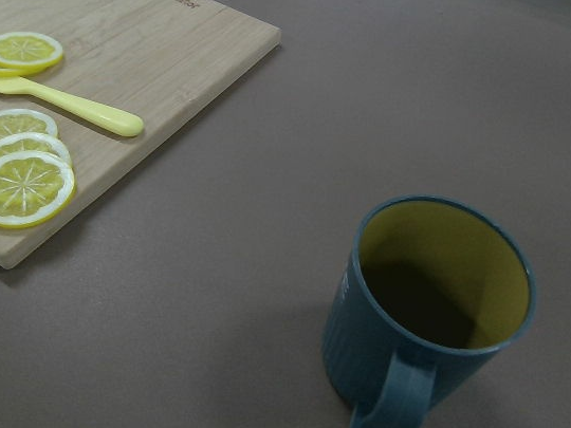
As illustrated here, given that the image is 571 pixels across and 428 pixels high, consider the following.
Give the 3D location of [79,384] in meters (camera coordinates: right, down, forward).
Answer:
(-0.108, 0.089, 0.259)

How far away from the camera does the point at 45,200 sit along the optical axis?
0.302 metres

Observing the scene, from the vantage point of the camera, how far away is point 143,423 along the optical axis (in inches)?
9.87

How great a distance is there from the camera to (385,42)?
520mm

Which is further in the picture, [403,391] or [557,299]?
[557,299]

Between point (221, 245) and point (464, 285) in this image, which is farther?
point (221, 245)

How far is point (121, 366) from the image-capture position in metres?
0.267

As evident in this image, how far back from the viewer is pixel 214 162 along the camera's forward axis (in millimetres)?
375

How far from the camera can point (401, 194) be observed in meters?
0.379

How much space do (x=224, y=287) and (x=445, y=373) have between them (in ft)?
0.479

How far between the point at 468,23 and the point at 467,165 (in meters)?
0.251

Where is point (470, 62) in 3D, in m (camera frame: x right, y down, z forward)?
(0.195, -0.160, 0.517)

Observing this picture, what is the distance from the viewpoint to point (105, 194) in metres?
0.340

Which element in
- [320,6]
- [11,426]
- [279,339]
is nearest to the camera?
[11,426]

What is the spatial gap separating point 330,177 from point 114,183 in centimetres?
15.9

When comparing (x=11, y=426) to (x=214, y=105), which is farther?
(x=214, y=105)

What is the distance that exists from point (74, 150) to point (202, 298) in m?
0.141

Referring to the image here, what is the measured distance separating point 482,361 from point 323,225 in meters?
0.161

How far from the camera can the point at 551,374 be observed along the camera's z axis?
11.74 inches

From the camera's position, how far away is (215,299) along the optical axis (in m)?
0.301

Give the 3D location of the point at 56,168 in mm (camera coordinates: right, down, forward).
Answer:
(-148, -29, 316)

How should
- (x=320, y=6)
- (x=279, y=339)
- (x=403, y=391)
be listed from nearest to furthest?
(x=403, y=391) < (x=279, y=339) < (x=320, y=6)

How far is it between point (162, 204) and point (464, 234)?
20.0 centimetres
